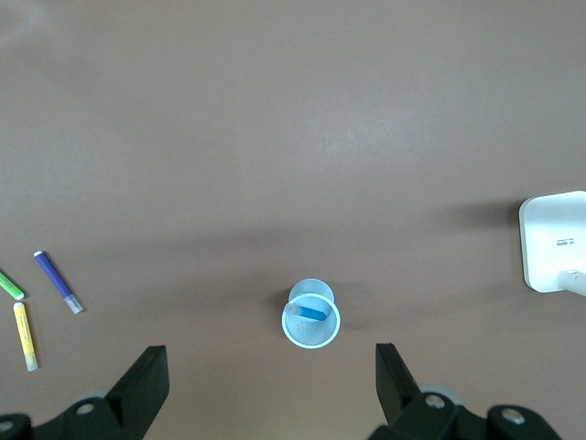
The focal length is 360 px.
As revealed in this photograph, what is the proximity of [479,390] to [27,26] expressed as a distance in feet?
3.38

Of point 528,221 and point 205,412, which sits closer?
point 528,221

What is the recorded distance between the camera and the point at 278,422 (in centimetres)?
67.8

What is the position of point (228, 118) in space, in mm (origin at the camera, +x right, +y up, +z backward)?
(-114, 176, -607)

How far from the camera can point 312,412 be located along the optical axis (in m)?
0.67

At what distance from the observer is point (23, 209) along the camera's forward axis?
63.9 centimetres

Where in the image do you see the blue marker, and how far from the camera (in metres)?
(311, 312), 0.601 metres

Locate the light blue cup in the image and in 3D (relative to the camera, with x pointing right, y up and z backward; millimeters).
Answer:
(311,336), at (27, -189, -579)

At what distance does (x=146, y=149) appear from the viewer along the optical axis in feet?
2.03

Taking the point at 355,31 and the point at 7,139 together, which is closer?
the point at 355,31

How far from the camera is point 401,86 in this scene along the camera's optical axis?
1.938ft

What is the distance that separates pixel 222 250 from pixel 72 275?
0.29 metres

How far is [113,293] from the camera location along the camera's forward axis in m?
0.65

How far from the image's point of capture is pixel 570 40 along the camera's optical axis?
573 millimetres

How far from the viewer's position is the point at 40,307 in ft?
2.17

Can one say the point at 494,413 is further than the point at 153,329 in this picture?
No

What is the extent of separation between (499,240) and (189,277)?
55.7cm

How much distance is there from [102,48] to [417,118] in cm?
54.9

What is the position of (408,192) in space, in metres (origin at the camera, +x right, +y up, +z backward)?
(0.197, 0.051, -0.613)
